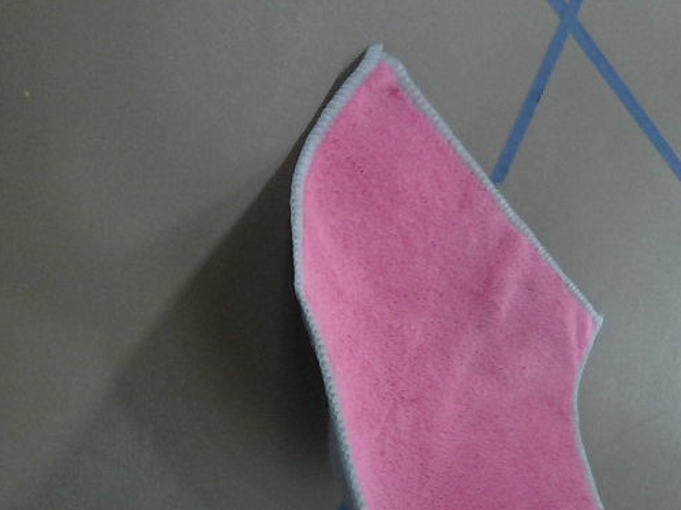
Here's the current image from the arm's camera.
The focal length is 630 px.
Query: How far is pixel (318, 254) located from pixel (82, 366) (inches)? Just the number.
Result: 4.0
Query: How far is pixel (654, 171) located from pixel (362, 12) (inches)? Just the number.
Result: 10.1
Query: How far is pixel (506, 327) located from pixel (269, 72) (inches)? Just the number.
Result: 7.3
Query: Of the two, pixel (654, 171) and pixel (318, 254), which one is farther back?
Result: pixel (654, 171)
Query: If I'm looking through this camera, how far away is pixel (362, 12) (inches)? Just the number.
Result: 10.6
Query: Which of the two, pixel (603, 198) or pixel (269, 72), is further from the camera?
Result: pixel (603, 198)
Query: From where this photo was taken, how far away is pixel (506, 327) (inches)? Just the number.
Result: 13.5
